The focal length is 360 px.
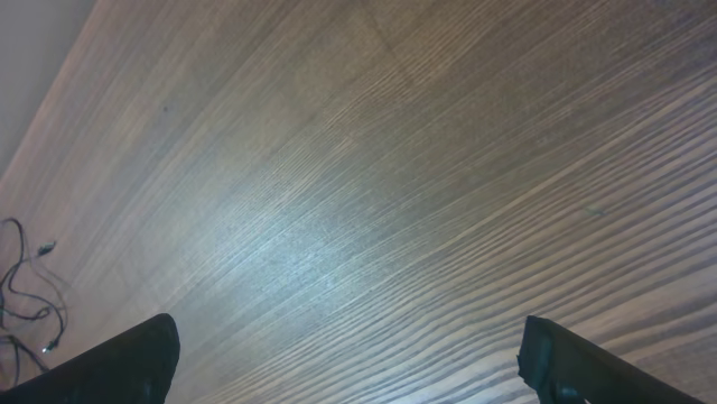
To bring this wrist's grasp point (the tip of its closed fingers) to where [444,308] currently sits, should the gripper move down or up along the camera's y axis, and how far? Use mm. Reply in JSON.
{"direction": "down", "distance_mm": 61}

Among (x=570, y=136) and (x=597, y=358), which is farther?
(x=570, y=136)

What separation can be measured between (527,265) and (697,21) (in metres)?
0.197

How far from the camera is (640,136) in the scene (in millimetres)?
254

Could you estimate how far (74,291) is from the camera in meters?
0.577

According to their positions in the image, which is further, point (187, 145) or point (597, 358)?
point (187, 145)

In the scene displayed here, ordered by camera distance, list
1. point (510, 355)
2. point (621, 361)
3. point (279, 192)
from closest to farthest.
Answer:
1. point (621, 361)
2. point (510, 355)
3. point (279, 192)

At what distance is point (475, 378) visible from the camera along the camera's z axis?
12.67 inches

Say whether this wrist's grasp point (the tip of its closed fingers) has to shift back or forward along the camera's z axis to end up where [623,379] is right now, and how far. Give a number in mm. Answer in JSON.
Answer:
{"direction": "back", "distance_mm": 32}

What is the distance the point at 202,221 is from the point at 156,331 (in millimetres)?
382

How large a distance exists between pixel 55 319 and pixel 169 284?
12.12 inches

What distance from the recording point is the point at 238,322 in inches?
17.09

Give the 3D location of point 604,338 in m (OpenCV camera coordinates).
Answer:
(0.192, 0.106, 0.277)

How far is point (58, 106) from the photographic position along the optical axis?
53.8 cm

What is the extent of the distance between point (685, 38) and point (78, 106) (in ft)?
2.219

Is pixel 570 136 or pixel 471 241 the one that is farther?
pixel 471 241

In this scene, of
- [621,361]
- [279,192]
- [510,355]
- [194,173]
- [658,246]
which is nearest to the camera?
[621,361]

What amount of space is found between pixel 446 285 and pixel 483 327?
46 mm

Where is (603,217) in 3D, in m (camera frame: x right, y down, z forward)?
(0.185, 0.012, 0.268)

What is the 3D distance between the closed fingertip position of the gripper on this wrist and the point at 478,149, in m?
0.241

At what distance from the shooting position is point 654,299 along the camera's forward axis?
0.261 m

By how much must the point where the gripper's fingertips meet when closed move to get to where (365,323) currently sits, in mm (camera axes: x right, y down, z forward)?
(11, 87, 267)

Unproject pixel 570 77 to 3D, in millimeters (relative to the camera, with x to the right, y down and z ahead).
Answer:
(160, -91, 267)

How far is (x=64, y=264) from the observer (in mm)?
580

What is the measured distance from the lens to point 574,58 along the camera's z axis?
26.4 centimetres

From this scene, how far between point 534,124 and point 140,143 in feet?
1.513

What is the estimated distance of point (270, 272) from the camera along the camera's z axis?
40.4cm
